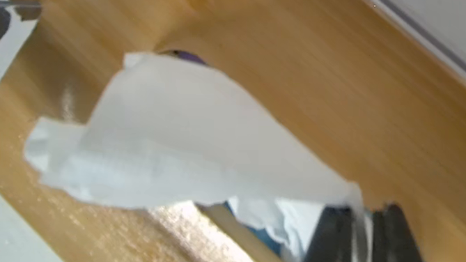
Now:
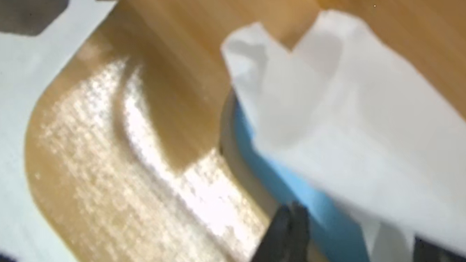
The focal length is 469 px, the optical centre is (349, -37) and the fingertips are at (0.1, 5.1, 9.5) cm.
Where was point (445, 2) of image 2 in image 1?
out of view
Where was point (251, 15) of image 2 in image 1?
[138, 19]
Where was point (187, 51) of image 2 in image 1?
[94, 53]
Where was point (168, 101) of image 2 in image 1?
[82, 93]
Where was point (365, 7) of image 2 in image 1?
[224, 4]
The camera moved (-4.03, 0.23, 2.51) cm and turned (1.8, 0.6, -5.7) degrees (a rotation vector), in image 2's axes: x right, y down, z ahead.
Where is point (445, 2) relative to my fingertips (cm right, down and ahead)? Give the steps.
Match in image 1: out of view, so can't triangulate
Depth by eye ≈ 10.1 cm
Right of the camera = (x - centre x) · depth / focal length = (445 - 349) · 10.1 / 469 = 2.1 cm
Down from the camera = (y - centre y) · depth / focal length = (2 - (-37)) · 10.1 / 469 = 0.8 cm
Offset = (right, down, depth) - fingertips = (2.1, 0.8, 10.1) - (0.1, 5.1, 9.5) = (2.0, -4.3, 0.6) cm
Between the fingers? no
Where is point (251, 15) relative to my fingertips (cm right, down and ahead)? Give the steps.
Match in image 1: (138, 19)
Lens distortion: small
With the camera's turn undone = (138, 19) rotated by (-1.8, -0.6, 5.7) degrees = (126, 13)
Shift in x = 126 - 251 = -125 px
Pixels from centre = 126 - 349 = -223 px
Depth = (focal length · move right - pixels from centre · move ahead) / shift = (469 · (-4.03) - (-223) · 2.51) / (-125) = (-1890.07 - (-559.73)) / (-125) = -1330.34 / (-125) = 10.6 cm
Right of the camera = (x - centre x) · depth / focal length = (251 - 349) · 10.6 / 469 = -2.2 cm
Down from the camera = (y - centre y) · depth / focal length = (15 - (-37)) · 10.6 / 469 = 1.2 cm
Offset = (right, down, depth) - fingertips = (-2.2, 1.2, 10.6) - (0.1, 5.1, 9.5) = (-2.3, -3.9, 1.1) cm
Between the fingers? no
